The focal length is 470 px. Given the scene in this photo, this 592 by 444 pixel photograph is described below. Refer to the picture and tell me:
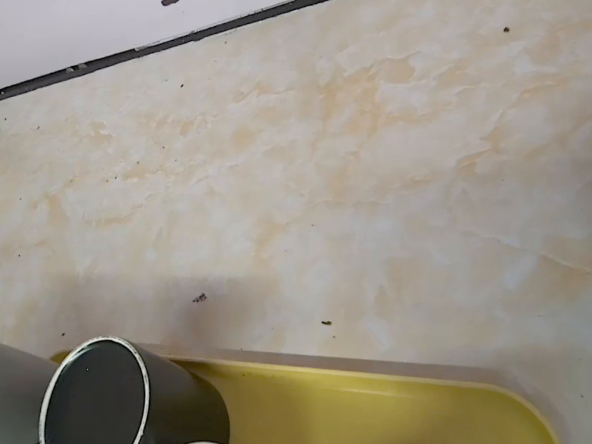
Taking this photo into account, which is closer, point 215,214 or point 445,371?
point 445,371

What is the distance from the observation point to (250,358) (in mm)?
338

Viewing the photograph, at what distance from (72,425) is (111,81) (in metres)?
0.432

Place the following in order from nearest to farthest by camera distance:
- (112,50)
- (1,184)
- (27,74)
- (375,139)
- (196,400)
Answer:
(196,400) → (375,139) → (1,184) → (112,50) → (27,74)

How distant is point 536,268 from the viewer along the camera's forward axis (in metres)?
0.310

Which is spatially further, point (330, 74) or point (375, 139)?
point (330, 74)

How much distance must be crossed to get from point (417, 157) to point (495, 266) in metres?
0.095

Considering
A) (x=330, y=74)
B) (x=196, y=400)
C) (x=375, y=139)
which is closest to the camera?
(x=196, y=400)

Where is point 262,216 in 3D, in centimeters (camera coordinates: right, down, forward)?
(-3.1, -0.4, 39.3)

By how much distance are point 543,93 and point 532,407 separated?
0.202m

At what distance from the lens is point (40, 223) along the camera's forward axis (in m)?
0.490

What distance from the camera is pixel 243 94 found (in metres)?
0.469

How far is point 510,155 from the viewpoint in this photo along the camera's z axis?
349mm

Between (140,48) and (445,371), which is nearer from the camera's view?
(445,371)

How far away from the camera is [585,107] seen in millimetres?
349

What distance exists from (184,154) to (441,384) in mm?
301

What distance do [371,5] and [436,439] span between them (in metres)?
0.350

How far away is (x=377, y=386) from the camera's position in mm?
297

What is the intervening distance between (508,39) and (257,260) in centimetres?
24.1

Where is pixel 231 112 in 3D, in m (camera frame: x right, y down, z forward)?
(-0.066, -0.098, 0.461)

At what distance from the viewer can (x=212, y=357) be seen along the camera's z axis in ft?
1.141

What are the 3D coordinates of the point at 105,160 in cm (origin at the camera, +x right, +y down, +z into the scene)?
(-21.3, -6.4, 49.9)

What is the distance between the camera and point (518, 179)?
34.0cm
